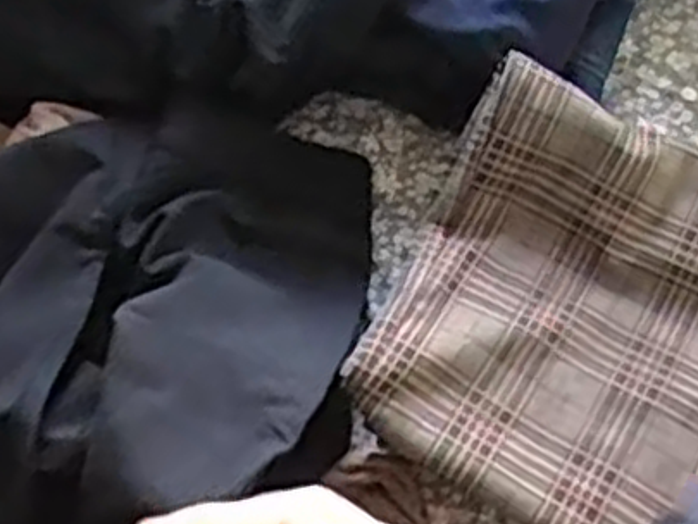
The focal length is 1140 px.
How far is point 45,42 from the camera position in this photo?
0.829 m

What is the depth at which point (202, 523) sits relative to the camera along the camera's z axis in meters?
0.406

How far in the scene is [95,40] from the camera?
811 millimetres

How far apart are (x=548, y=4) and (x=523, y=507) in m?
0.352

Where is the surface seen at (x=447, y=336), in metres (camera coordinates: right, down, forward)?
(0.065, 0.049, 0.753)

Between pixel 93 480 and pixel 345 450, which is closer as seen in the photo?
pixel 93 480

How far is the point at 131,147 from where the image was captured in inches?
31.49

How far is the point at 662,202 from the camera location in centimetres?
77.4

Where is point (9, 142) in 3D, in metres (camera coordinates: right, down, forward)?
(-0.226, -0.082, 0.805)

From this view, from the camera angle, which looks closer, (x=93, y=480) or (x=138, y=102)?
(x=93, y=480)

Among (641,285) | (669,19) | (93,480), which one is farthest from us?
(669,19)

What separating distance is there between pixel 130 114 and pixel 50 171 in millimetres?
67

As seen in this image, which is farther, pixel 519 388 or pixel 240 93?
pixel 240 93

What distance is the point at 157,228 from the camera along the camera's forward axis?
782mm

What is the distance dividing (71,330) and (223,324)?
0.090 metres

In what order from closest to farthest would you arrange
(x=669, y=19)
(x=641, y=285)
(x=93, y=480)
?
(x=93, y=480) → (x=641, y=285) → (x=669, y=19)

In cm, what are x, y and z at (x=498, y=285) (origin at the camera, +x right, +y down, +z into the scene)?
(10.2, 1.6, 77.9)

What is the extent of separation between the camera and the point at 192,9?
31.41 inches

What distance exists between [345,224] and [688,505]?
495mm

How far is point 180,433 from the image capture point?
2.257 feet

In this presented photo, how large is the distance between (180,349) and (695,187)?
35.7 centimetres

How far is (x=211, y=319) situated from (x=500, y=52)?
0.271m

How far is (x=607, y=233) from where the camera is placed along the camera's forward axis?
78.1cm
